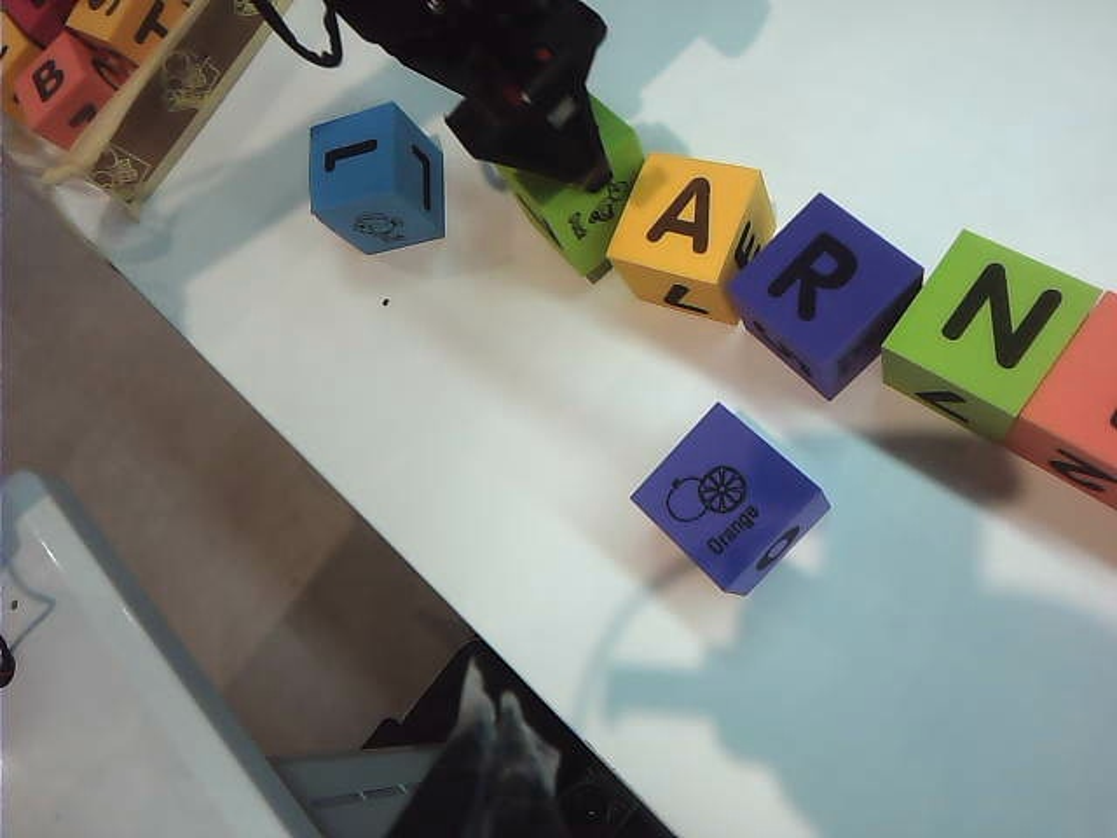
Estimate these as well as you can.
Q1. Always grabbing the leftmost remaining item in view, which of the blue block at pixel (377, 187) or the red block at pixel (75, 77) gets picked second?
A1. the blue block

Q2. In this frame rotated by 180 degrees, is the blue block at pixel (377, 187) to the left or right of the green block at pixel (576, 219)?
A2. right

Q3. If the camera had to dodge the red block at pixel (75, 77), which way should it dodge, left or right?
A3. right

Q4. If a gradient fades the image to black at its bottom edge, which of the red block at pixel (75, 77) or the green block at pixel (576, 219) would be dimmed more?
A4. the green block

